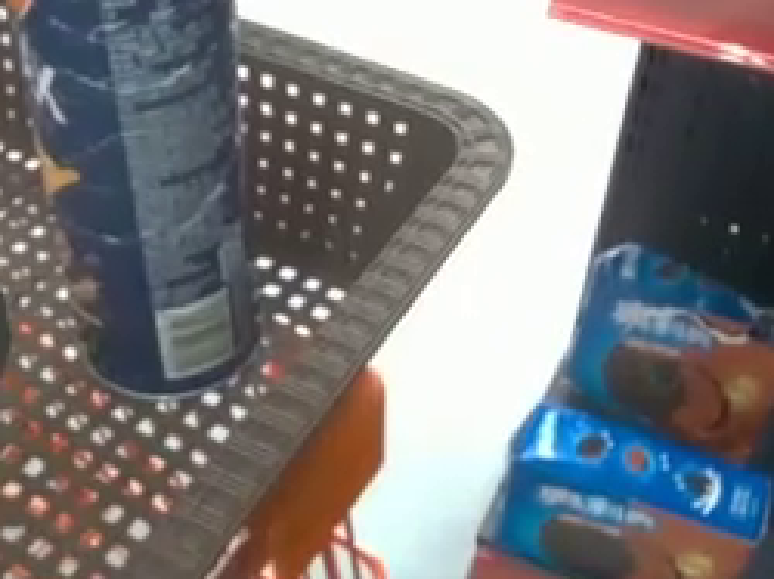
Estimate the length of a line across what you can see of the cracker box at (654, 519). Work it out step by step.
Actual size ≈ 13.9 cm
Edge pixels: (511, 469), (750, 553)
Size in the image = √((750 - 511)² + (553 - 469)²) = 253 px
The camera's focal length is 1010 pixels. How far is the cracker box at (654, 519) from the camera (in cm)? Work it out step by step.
Depth = focal length × actual size / size in the image = 1010 × 13.9 / 253 = 55.5 cm
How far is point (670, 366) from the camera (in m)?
0.68
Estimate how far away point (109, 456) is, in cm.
34.5
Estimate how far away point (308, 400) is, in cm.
26.4
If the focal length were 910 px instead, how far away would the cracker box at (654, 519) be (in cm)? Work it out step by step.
Depth = focal length × actual size / size in the image = 910 × 13.9 / 253 = 50.0 cm
